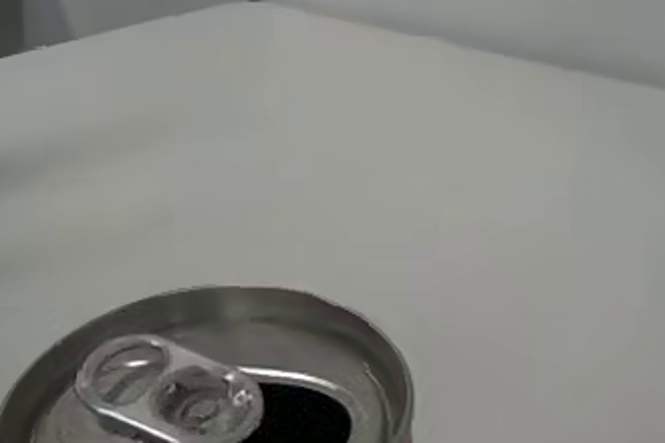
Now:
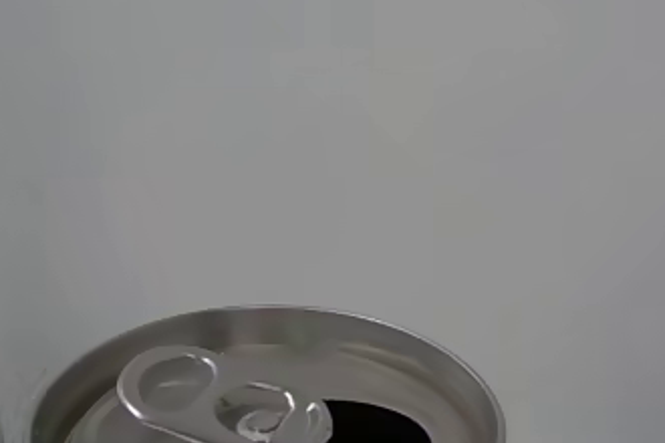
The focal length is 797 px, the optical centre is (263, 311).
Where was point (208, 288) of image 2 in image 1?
out of view
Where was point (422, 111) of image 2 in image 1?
out of view
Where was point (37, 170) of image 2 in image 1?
out of view
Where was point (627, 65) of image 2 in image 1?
out of view
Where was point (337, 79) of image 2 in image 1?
out of view
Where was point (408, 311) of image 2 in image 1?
out of view
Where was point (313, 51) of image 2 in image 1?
out of view
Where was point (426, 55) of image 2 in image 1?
out of view
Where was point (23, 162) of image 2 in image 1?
out of view
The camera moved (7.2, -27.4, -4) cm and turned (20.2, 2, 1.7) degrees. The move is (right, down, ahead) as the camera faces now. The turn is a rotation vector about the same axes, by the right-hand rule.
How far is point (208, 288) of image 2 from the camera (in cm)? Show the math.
In image 1: out of view, so can't triangulate
Estimated depth ≈ 73.1 cm
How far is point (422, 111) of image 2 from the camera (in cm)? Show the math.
In image 1: out of view, so can't triangulate
Estimated depth ≈ 47.5 cm
